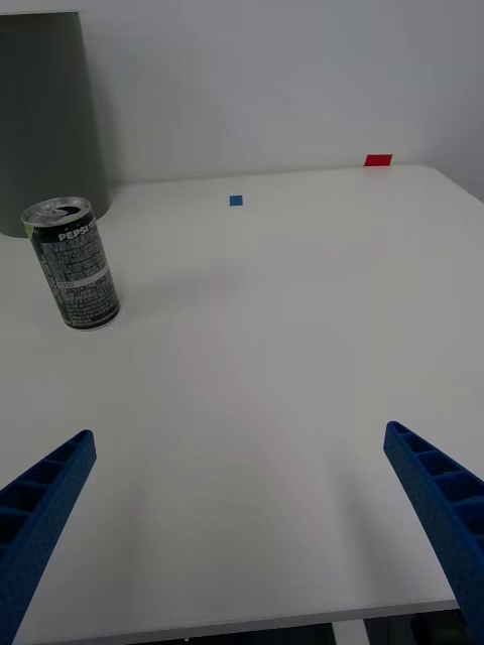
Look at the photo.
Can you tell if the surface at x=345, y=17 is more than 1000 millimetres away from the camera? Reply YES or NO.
NO

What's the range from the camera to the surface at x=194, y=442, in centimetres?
25.7 centimetres

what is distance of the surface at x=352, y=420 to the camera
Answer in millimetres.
265 millimetres

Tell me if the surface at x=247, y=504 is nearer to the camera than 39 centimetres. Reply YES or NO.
YES

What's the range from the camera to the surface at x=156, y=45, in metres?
0.538 metres

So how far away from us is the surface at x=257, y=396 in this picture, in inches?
11.2 inches

